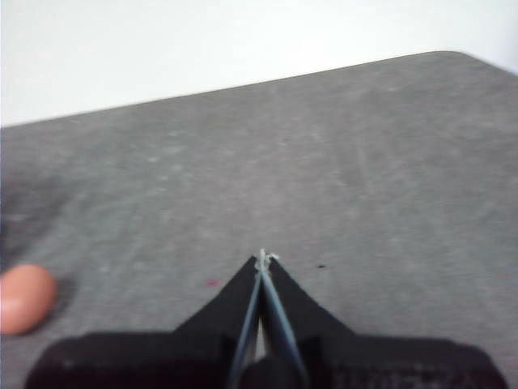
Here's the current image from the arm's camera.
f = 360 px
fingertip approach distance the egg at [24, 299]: 10.9cm
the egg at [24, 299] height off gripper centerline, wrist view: 9.8cm down
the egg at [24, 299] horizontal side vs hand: left
